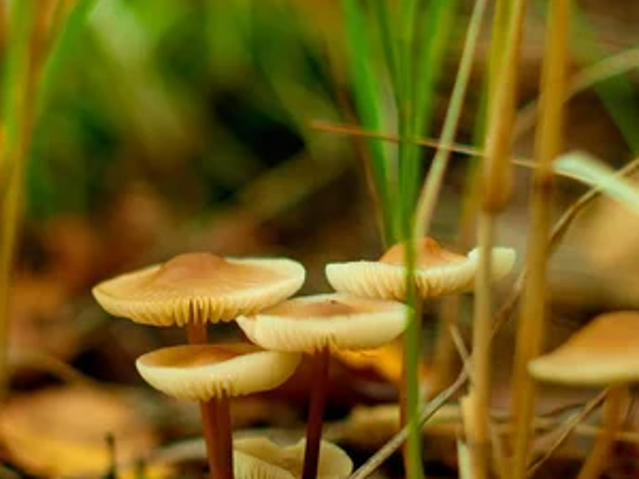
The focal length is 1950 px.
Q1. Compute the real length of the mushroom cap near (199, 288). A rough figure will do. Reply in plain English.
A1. Around 26 mm long.

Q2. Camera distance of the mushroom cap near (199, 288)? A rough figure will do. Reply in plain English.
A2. I'd say 240 mm.

